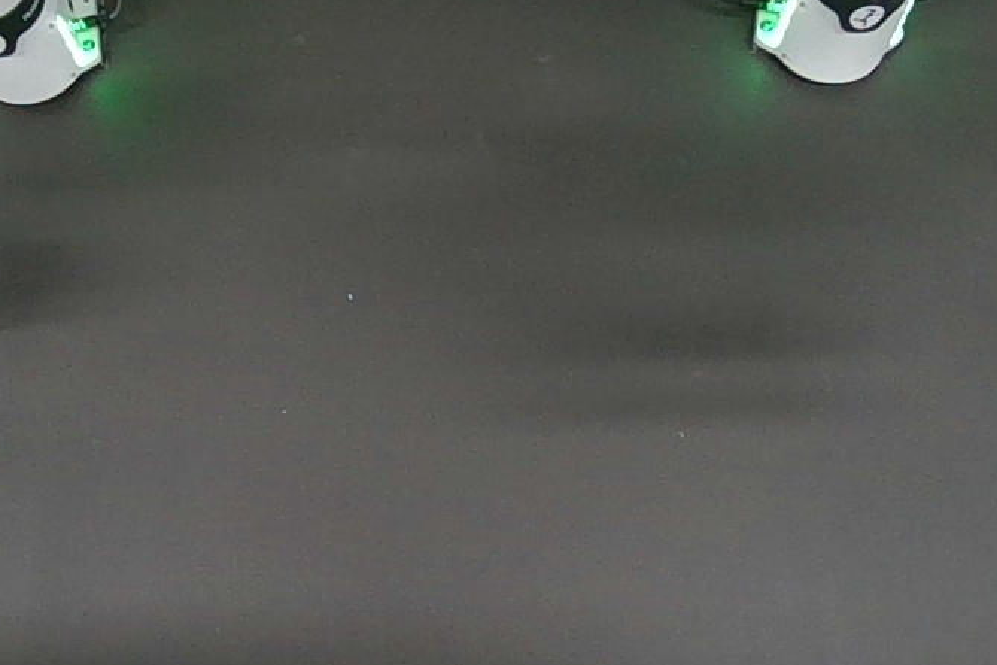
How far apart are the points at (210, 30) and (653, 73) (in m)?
0.583
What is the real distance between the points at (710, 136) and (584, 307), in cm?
28.4
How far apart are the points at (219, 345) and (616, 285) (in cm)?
47.1
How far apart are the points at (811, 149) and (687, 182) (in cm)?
16.0
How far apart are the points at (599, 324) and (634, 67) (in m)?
0.363
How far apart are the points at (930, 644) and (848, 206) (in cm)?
50.9
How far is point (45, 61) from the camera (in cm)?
122.3
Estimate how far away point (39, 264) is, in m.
1.185
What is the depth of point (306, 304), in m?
1.151
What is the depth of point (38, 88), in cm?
124.1
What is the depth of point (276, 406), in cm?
111.1
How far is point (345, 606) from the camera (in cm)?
103.1
